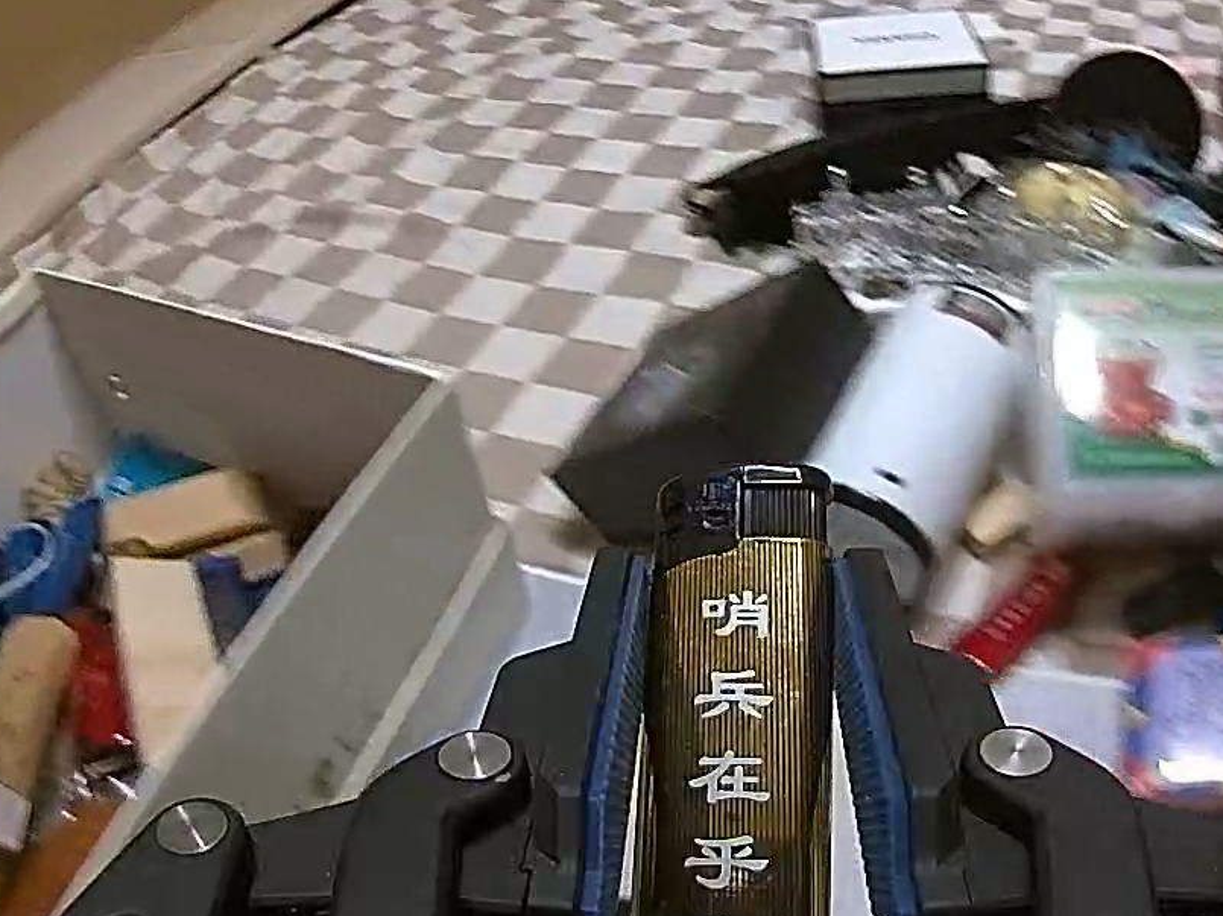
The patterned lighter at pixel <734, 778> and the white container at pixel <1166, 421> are 9 inches apart.
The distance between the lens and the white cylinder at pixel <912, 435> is 13 inches.
